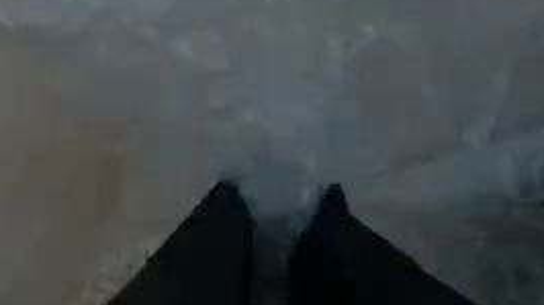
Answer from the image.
depth of the spot at pixel (324, 254): 0.078 meters
camera depth of the spot at pixel (244, 207): 0.092 meters
measured distance the spot at pixel (311, 228) to the spot at pixel (80, 29): 0.103 meters
distance camera to the spot at pixel (33, 31): 0.161 meters
nearer item, the spot at pixel (46, 111) vs the spot at pixel (311, 228): the spot at pixel (311, 228)
measured depth of the spot at pixel (512, 232): 0.179 meters
